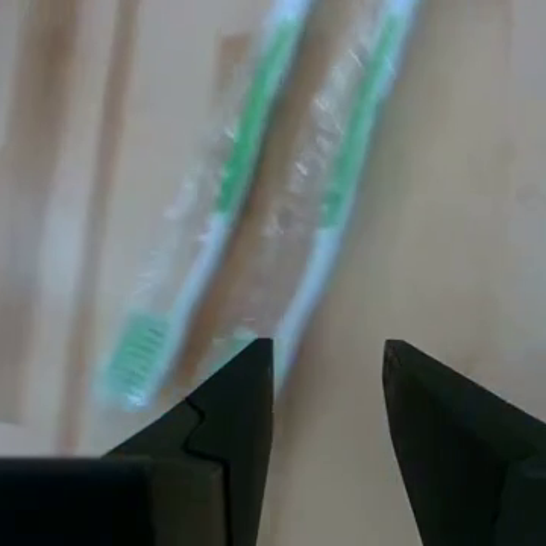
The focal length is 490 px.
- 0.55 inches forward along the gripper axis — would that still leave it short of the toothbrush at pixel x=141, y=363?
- yes
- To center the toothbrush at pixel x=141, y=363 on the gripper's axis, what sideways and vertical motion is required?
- 0.053 meters to the left; 0.022 meters down
